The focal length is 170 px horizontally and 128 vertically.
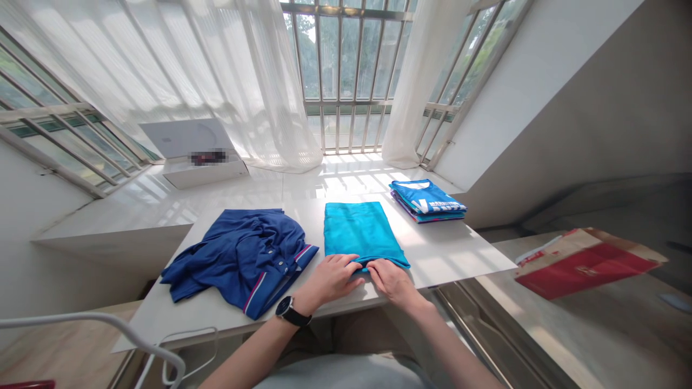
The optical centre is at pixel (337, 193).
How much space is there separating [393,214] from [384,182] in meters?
0.37

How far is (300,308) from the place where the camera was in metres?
0.30

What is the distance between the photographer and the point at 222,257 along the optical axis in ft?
1.43

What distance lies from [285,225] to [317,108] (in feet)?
3.05

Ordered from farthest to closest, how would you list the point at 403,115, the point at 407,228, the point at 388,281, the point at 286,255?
the point at 403,115 → the point at 407,228 → the point at 286,255 → the point at 388,281

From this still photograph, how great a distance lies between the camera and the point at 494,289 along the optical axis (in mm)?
632

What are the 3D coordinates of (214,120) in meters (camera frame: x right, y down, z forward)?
(-0.682, -0.535, 0.930)

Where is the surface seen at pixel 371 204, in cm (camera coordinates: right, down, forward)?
(13.1, 5.7, 63.7)

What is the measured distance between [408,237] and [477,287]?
504 mm

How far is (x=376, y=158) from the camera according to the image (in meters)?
1.23

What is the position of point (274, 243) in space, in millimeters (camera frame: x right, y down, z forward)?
(-179, 190, 480)

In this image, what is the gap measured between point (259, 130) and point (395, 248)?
1038 mm

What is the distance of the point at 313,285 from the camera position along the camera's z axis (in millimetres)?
332

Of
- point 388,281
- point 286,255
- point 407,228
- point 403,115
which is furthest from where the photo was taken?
point 403,115

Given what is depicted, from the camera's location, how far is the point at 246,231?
50.4 cm

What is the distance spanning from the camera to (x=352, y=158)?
1196 mm

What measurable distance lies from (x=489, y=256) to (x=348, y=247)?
15.85 inches

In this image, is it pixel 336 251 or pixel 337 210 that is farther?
pixel 337 210

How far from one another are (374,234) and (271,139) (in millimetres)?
892

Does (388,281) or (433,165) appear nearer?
(388,281)

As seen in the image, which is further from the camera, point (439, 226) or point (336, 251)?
point (439, 226)

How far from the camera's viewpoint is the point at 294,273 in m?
0.41

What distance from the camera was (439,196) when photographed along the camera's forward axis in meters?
0.57
